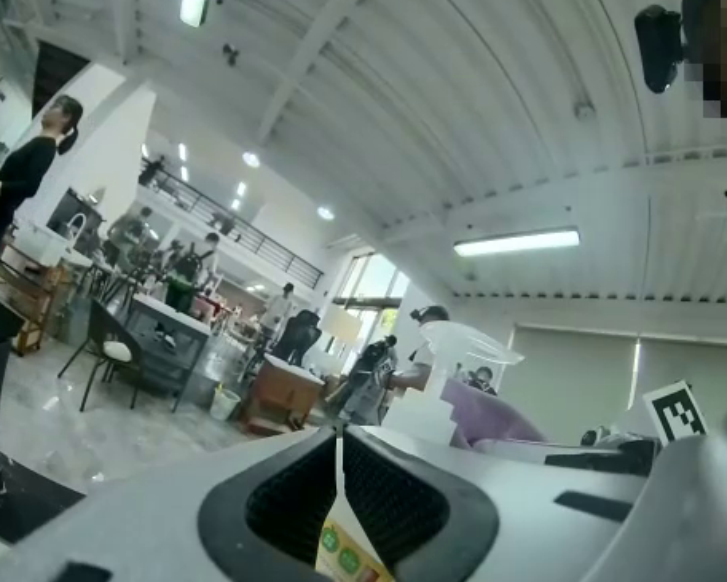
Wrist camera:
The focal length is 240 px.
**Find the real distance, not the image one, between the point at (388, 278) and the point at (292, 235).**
2.38 m

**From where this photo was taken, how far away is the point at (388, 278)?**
5.47 m

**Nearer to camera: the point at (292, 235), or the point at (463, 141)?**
the point at (463, 141)

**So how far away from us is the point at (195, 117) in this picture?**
1.96 m

